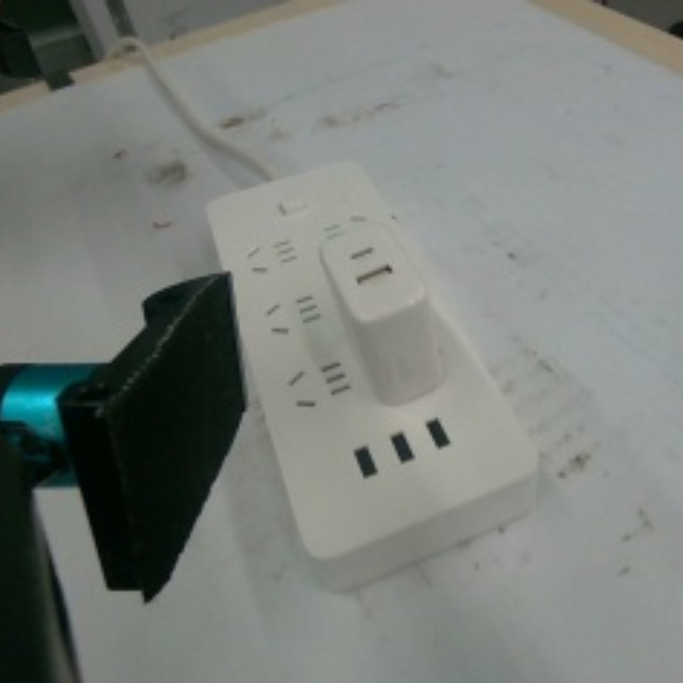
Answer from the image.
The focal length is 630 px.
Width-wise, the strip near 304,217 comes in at 8 cm.
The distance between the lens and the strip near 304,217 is 32 cm.
